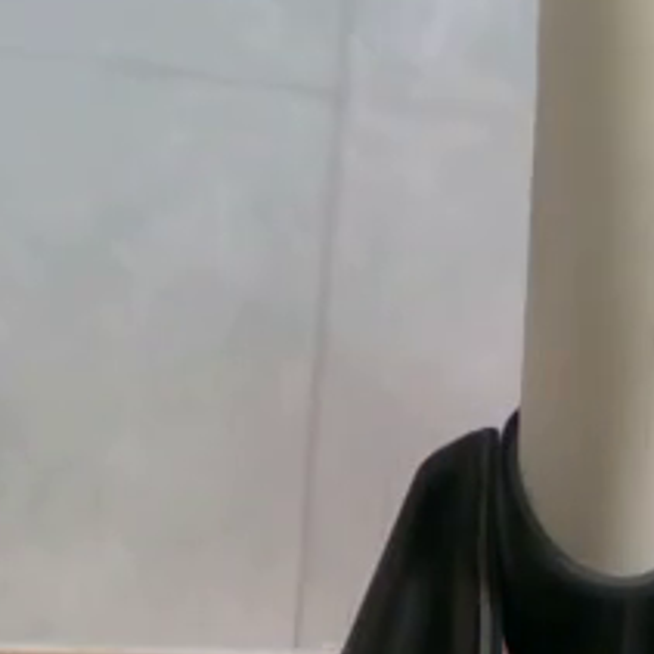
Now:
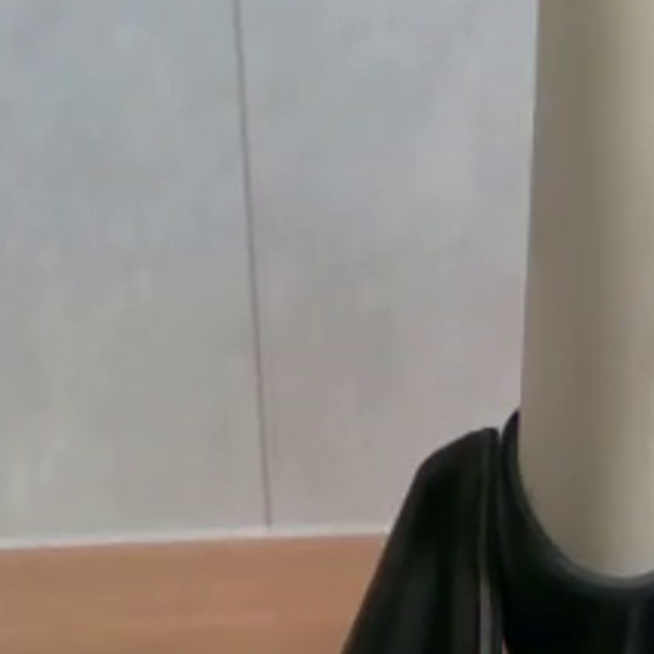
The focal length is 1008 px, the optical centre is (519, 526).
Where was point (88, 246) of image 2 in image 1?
[169, 388]
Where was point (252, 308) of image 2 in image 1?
[309, 452]
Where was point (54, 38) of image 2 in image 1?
[168, 213]
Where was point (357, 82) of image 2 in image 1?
[429, 268]
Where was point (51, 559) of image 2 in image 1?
out of view
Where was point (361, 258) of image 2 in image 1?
[413, 417]
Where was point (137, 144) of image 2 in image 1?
[227, 305]
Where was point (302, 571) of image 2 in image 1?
out of view
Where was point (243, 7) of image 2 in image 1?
[337, 200]
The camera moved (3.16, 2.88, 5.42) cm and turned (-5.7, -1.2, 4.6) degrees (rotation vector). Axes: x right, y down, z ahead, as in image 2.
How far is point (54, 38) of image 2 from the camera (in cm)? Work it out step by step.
Same point in image 1: (168, 213)
Lens distortion: too large to triangulate
Estimated depth: about 51.3 cm
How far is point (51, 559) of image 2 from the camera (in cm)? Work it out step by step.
Same point in image 1: out of view, so can't triangulate
Estimated depth: about 62.8 cm
